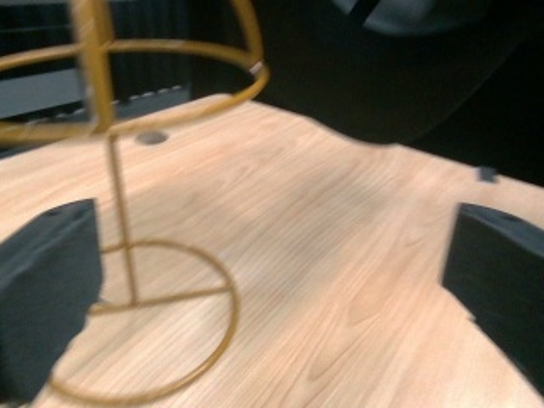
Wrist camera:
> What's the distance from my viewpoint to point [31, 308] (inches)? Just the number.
2.4
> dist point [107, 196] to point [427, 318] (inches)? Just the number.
13.6
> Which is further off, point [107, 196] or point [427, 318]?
point [107, 196]
